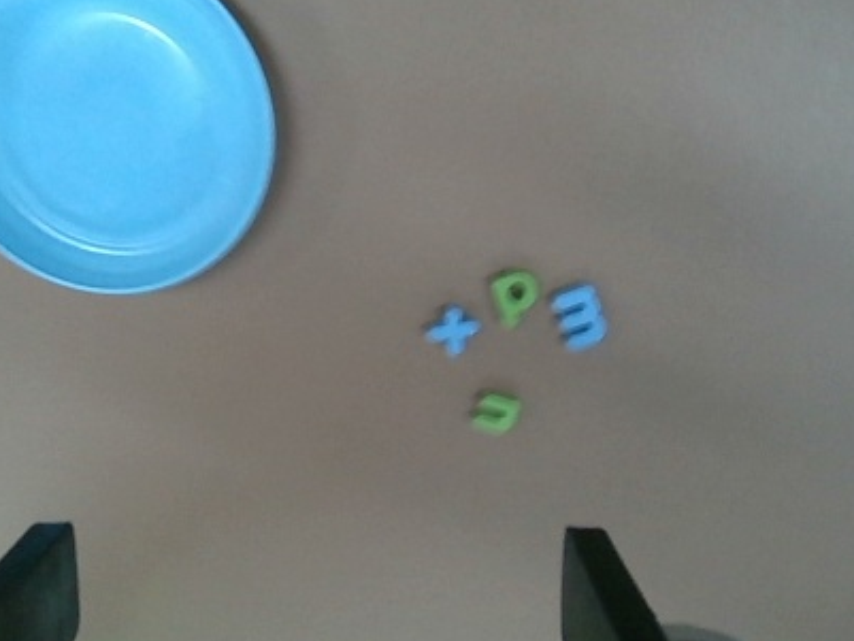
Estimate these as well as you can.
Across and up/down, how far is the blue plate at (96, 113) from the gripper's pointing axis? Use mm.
Left by 149 mm; up by 119 mm.
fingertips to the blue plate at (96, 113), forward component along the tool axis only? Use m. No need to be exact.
Around 0.32 m.
